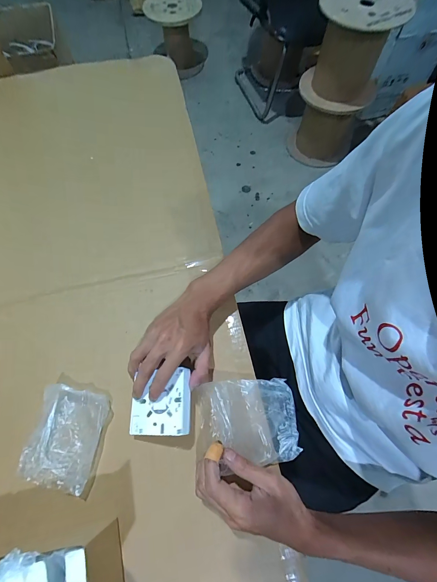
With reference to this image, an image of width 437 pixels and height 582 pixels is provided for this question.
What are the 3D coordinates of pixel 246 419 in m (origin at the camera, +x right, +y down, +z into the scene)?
(0.038, 0.173, 0.369)

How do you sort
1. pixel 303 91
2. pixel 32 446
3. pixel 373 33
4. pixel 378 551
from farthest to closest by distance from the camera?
pixel 303 91 → pixel 373 33 → pixel 32 446 → pixel 378 551

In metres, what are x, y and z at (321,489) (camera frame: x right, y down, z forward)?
(0.165, 0.320, 0.438)

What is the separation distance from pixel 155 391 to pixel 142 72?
0.816 metres

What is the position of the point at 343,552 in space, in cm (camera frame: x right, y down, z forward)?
(13.8, 29.0, 29.7)

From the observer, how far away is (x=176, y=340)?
0.370 m

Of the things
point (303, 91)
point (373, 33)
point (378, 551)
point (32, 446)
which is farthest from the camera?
point (303, 91)

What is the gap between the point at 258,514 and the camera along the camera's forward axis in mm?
282

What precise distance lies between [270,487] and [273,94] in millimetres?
1961

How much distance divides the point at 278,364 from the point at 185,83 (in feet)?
6.815

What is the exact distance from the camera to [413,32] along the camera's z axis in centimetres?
141.4

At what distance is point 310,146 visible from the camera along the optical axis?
5.142ft

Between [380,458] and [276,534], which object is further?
[380,458]

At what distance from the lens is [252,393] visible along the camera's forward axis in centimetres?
38.9

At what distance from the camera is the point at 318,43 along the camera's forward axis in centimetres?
171.7

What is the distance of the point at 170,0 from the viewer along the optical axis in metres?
1.710

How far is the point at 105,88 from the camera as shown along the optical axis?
2.674ft

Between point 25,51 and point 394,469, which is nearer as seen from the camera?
point 394,469

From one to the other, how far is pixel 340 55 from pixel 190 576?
5.593 feet

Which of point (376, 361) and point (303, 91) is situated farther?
point (303, 91)

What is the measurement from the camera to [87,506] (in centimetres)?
36.0

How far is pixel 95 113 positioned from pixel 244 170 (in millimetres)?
958

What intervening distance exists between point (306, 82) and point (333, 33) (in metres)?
0.239
